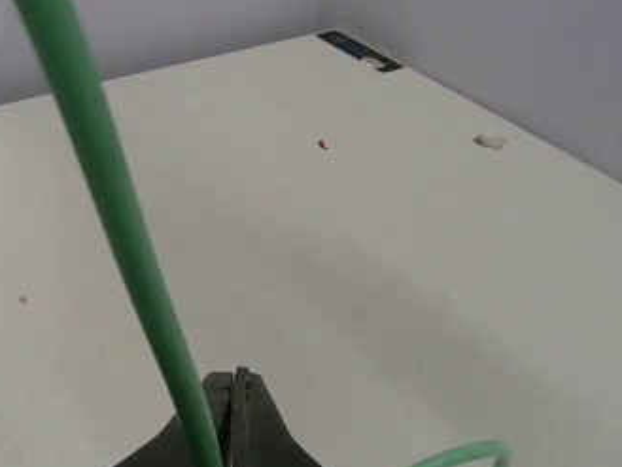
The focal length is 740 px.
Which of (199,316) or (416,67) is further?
(416,67)

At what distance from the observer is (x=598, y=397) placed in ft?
1.468

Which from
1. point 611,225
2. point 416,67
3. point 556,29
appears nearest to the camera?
point 611,225

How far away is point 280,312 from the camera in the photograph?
473 mm

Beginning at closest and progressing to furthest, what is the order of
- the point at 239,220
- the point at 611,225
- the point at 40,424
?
the point at 40,424
the point at 239,220
the point at 611,225

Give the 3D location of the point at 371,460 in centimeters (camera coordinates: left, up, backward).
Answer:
(-3.2, -12.1, -38.7)

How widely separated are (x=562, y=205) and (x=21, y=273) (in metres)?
0.427

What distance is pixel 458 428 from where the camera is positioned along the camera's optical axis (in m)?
0.413

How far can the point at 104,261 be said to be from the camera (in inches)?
19.33

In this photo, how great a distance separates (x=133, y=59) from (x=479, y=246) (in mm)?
402

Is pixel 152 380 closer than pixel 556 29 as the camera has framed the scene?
Yes

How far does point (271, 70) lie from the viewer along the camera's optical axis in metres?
0.772

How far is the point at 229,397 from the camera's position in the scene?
0.413 feet

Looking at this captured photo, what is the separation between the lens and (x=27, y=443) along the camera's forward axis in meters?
0.364

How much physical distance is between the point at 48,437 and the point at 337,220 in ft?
0.906

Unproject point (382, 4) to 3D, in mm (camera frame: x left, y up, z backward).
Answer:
(-75, 242, -822)

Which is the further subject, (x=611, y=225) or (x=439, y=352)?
(x=611, y=225)

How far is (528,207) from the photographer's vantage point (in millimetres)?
617

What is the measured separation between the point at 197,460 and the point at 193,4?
0.729m

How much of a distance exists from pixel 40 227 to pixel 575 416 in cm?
37.1

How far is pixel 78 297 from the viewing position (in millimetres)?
460

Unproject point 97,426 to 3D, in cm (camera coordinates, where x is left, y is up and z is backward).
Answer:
(11.4, -10.2, -37.9)

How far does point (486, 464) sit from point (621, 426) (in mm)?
93
